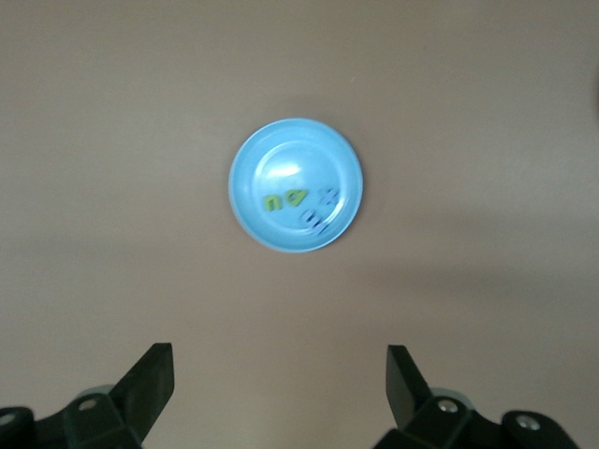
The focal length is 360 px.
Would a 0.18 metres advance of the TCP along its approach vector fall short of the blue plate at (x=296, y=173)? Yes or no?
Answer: yes
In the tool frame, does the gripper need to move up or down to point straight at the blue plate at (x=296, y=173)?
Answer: up
